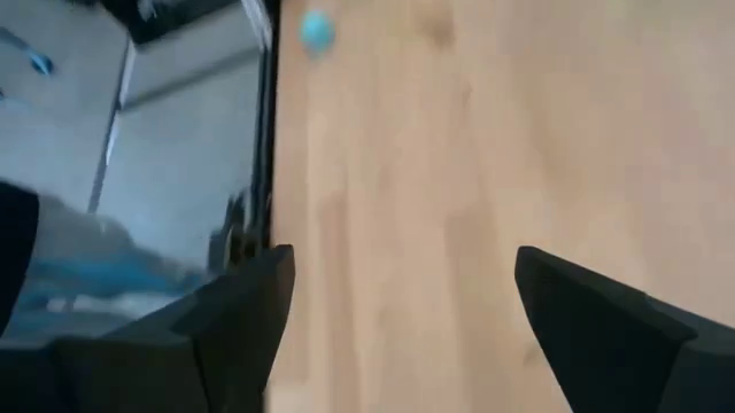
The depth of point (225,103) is 178.2 cm.
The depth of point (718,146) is 28.7 cm.
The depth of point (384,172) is 38.8 cm.
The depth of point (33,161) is 224.3 cm.
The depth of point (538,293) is 9.5 cm.
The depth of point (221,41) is 196.3 cm.
